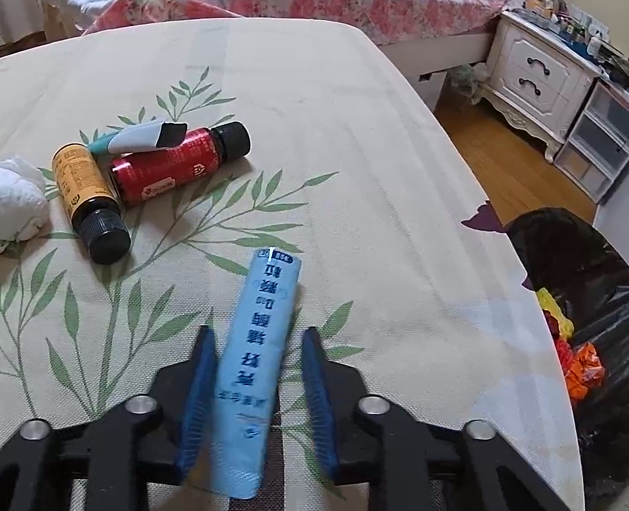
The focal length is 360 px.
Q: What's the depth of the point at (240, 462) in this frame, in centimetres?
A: ~9.6 cm.
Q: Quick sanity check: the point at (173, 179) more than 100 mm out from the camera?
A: Yes.
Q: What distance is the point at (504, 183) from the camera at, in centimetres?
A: ~127.2 cm.
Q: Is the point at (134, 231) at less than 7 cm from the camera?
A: No.
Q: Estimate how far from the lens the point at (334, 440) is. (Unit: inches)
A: ~2.9 in.
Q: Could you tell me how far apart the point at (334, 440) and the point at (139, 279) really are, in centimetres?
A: ~10.2 cm.
